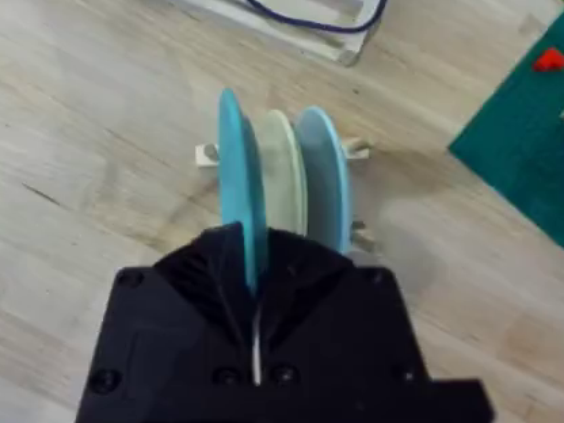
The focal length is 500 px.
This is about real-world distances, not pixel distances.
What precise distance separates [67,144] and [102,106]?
39mm

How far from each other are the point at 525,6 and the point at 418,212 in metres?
0.178

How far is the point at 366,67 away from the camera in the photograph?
0.379 metres

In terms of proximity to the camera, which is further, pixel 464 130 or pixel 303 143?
pixel 464 130

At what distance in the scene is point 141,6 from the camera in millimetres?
362

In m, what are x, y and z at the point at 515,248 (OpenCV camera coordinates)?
(0.179, 0.028, 0.394)

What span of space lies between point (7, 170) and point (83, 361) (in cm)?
15.4

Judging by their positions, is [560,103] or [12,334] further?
[560,103]

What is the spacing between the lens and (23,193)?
358mm

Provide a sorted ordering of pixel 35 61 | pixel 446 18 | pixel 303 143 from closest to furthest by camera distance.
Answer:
pixel 303 143 < pixel 35 61 < pixel 446 18

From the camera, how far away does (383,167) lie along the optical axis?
0.382 meters

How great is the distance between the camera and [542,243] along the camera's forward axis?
39.6 cm

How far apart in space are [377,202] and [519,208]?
109mm

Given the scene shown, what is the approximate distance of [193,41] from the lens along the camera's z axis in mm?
366

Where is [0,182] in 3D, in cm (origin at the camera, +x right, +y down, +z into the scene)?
(-20.9, -2.2, 35.6)

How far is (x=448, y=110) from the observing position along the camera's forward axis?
0.386 m

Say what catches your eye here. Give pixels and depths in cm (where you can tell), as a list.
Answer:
- pale cream-yellow round plate (279,167): 28.8 cm
- flat round teal-turquoise plastic plate (236,167)
- paler blue disc (323,167): 28.4 cm
- small natural-wood dish rack (355,149): 36.4 cm

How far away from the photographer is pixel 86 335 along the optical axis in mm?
366
